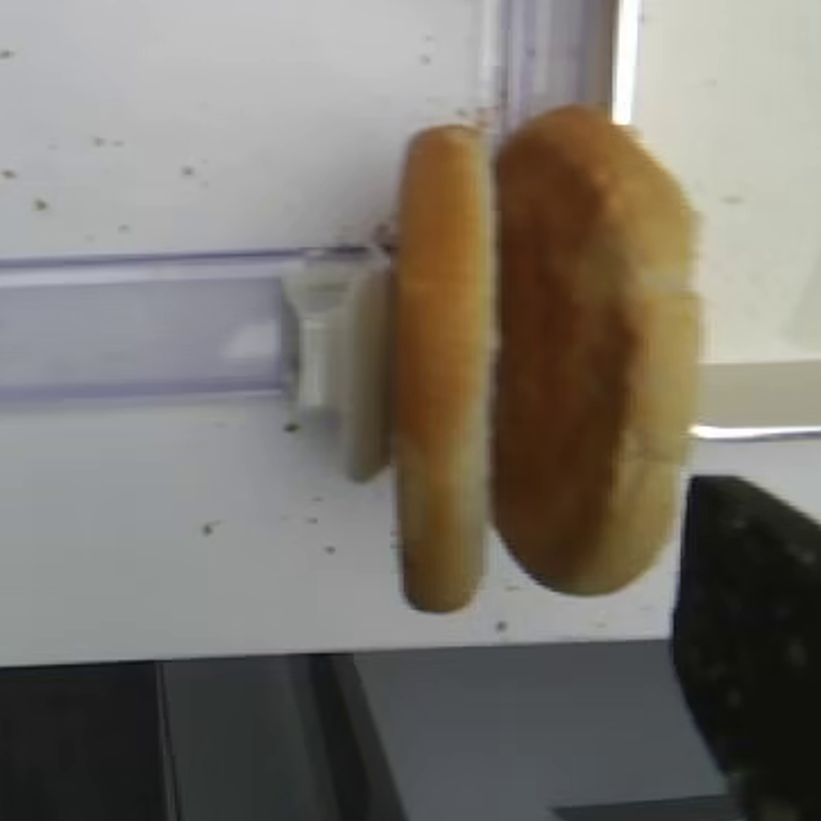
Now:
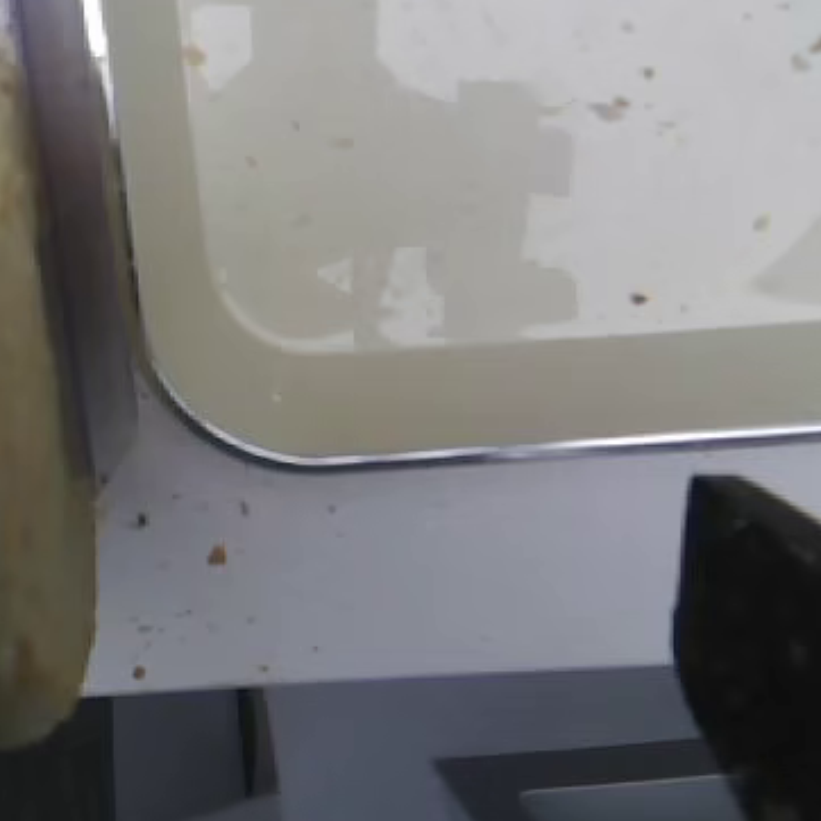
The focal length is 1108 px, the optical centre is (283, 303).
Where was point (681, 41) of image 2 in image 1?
out of view
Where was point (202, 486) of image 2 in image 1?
hidden
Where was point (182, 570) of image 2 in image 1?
hidden
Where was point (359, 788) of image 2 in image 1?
out of view
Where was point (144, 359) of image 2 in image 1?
hidden
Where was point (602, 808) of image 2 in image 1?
out of view
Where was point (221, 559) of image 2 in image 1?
hidden
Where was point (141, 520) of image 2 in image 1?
hidden
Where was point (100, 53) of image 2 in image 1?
hidden
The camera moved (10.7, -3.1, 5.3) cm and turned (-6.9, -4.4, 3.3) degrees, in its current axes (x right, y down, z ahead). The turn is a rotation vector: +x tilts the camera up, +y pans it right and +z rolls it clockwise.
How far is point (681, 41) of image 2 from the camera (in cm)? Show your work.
In image 1: out of view, so can't triangulate
Depth by eye ≈ 18.0 cm
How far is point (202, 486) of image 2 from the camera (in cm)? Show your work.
In image 1: hidden, so can't triangulate
Depth by eye ≈ 20.7 cm
